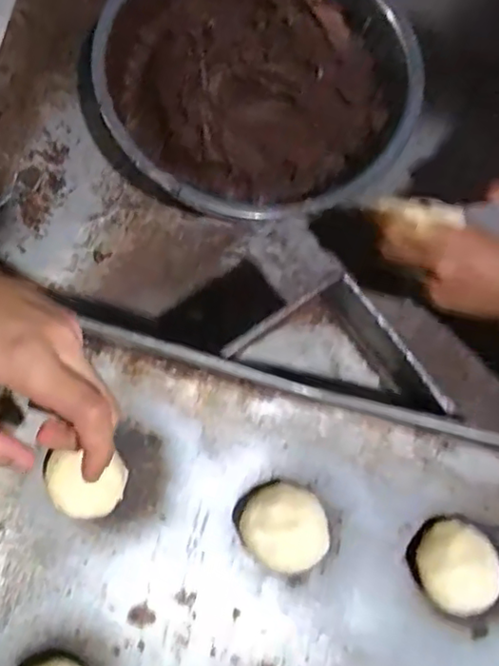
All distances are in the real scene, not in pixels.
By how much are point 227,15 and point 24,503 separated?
0.539 m

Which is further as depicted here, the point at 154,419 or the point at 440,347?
the point at 440,347

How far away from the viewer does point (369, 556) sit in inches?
18.57

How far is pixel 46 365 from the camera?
30.4 cm

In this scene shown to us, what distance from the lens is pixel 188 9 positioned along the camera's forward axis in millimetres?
658

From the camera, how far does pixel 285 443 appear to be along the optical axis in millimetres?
472

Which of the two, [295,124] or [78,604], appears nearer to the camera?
[78,604]

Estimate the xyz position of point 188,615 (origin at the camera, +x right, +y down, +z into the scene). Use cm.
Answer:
(-4.5, 18.7, 43.1)

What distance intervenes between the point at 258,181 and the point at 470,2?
0.699 m

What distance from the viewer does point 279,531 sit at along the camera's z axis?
0.419 meters

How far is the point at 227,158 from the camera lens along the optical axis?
0.649 m

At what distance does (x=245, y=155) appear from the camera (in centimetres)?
65.0

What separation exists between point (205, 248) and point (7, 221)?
244 mm

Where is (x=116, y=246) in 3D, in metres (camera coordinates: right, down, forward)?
(-0.163, -0.106, 0.705)

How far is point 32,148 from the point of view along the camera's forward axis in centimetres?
69.8

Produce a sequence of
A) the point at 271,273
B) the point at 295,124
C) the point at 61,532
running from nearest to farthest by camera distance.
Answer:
1. the point at 61,532
2. the point at 295,124
3. the point at 271,273

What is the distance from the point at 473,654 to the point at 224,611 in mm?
172

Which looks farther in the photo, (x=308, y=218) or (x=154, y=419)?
(x=308, y=218)

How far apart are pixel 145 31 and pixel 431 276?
1.455ft

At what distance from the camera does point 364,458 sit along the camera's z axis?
1.579 feet

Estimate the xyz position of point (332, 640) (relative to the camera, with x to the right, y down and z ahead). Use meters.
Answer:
(0.050, 0.205, 0.456)

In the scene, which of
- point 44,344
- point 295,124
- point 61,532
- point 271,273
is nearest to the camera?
point 44,344

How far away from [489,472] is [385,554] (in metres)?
0.101
